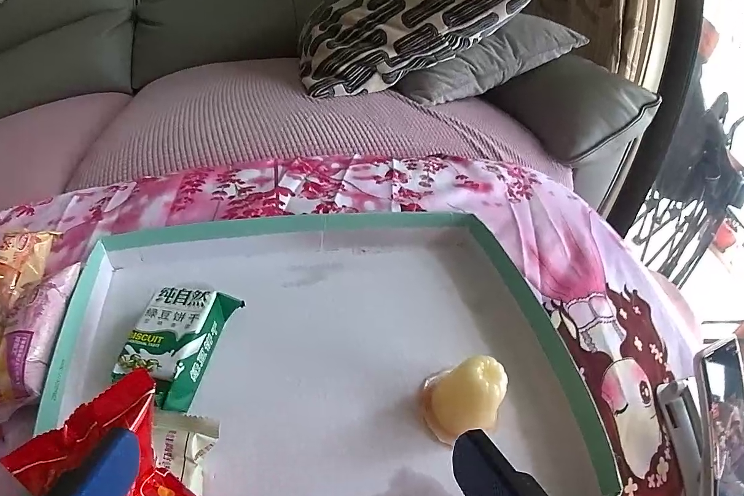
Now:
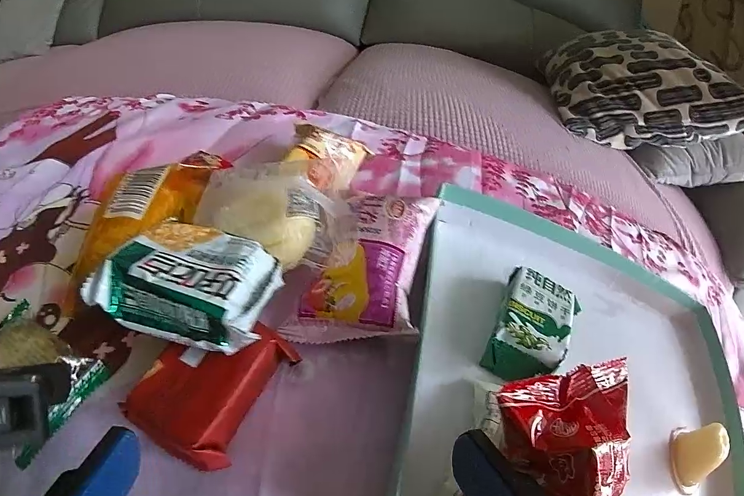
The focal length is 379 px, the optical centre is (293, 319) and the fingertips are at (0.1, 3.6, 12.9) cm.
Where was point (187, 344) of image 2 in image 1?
out of view
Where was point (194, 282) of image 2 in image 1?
out of view
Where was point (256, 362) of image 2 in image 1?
out of view
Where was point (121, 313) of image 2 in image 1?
out of view
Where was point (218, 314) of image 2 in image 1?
out of view
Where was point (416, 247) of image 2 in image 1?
[48, 320]
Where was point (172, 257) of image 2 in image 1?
out of view
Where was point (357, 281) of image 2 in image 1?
[4, 369]
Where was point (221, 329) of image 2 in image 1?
out of view
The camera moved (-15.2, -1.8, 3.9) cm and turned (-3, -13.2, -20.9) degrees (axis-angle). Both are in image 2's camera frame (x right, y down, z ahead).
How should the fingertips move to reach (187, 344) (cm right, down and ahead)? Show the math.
In image 1: out of view, so can't triangulate
Depth by eye ≈ 14.8 cm
Right of the camera ≈ -4.3 cm
Down from the camera ≈ 1.0 cm
From the fingertips = (right, down, depth) - fingertips = (-4.3, 1.0, 14.8) - (0.1, 3.6, 12.9) = (-4.4, -2.6, 1.9) cm
Is that point where the fingertips would close? no
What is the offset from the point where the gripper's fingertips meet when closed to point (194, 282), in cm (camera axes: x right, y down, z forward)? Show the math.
In image 1: out of view, so can't triangulate
Depth by eye ≈ 13.8 cm
Right of the camera = (x - centre x) · depth / focal length = (194 - 293) · 13.8 / 379 = -3.6 cm
Down from the camera = (y - centre y) · depth / focal length = (282 - 319) · 13.8 / 379 = -1.3 cm
From the fingertips = (right, down, depth) - fingertips = (-3.6, -1.3, 13.8) - (0.1, 3.6, 12.9) = (-3.7, -4.9, 0.9) cm
Is that point where the fingertips would close? no
